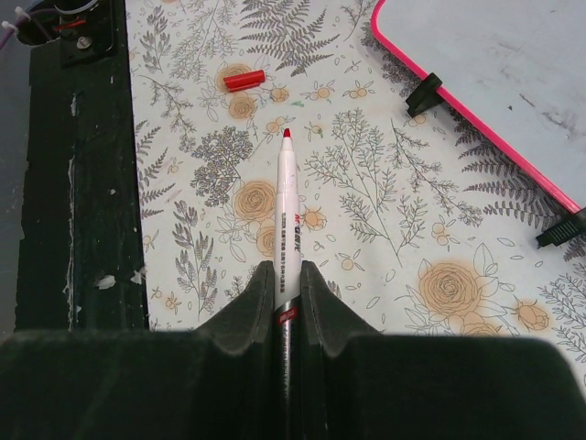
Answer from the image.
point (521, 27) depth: 26 cm
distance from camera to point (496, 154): 30 cm
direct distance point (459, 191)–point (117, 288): 30 cm
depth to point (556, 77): 25 cm
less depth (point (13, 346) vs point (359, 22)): point (13, 346)
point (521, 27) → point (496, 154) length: 9 cm
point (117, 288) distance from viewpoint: 31 cm
